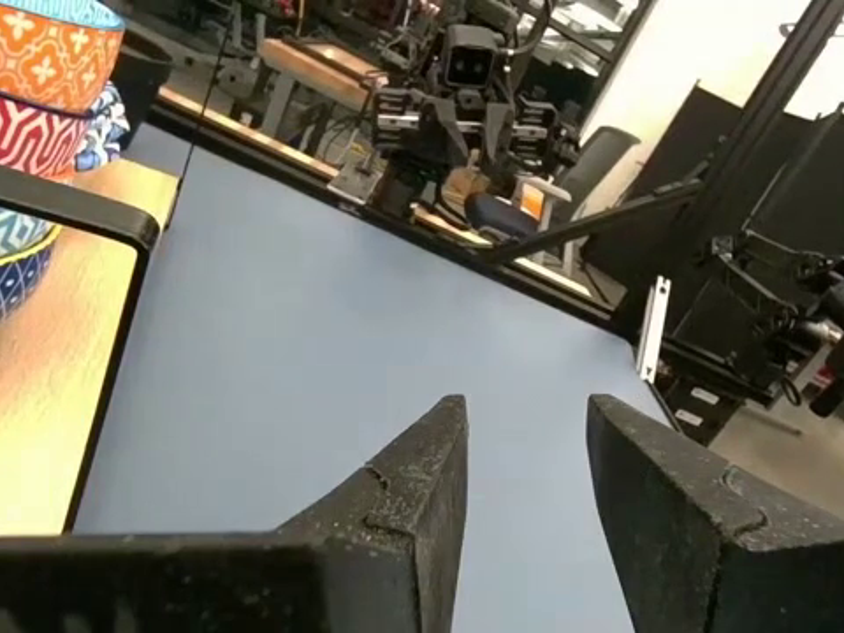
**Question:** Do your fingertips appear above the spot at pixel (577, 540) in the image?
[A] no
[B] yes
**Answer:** [B]

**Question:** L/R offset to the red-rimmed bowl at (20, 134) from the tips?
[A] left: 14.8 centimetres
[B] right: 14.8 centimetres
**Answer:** [A]

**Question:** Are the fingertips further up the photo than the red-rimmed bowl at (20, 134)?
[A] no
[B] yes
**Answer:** [A]

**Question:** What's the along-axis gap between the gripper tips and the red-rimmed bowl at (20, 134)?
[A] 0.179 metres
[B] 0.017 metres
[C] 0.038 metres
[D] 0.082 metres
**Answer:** [D]

